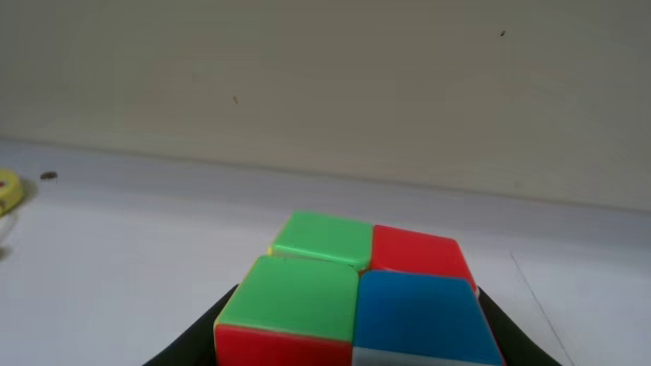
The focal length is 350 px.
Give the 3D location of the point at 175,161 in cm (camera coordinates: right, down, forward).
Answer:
(-10.7, -1.5, 24.6)

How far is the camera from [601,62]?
0.683ft

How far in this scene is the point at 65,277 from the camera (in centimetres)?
14.7

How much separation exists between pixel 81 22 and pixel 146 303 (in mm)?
170

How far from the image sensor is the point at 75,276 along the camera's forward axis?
0.15 metres

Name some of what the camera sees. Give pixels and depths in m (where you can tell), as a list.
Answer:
- yellow rattle (1, 194)
- puzzle cube (353, 300): 0.076 m

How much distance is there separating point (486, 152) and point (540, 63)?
0.203 ft

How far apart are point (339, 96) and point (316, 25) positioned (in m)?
0.04

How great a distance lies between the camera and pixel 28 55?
211mm

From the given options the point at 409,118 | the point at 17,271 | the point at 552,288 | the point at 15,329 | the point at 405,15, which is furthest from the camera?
the point at 409,118

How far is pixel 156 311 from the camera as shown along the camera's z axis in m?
0.14

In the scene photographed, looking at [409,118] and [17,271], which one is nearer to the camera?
[17,271]

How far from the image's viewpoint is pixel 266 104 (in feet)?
0.74

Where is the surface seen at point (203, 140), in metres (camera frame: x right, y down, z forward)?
(-0.084, -0.029, 0.238)

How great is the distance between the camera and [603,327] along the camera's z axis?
15.2 centimetres

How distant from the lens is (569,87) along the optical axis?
0.22 m

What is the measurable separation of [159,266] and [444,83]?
19.1 centimetres

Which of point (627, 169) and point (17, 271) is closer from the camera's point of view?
point (17, 271)
